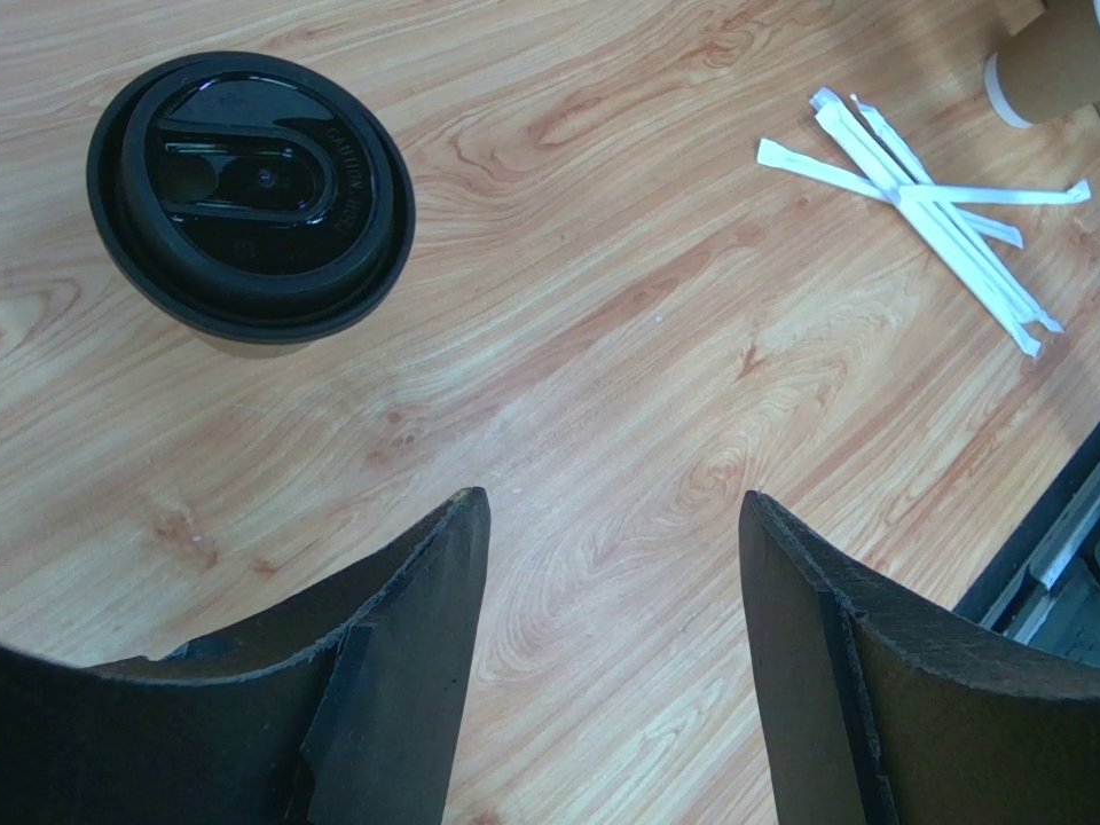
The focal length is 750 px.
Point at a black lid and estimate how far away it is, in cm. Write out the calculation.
Location: (248, 175)
Endpoints: (251, 54), (251, 342)
Size in pixels = 342 - 54 = 288 px
Actual size ≈ 8.4 cm
Depth = focal length · actual size / size in pixels = 750 · 8.4 / 288 = 21.9 cm
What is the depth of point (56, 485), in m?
0.263
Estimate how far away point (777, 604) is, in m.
0.115
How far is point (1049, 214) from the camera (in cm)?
56.8
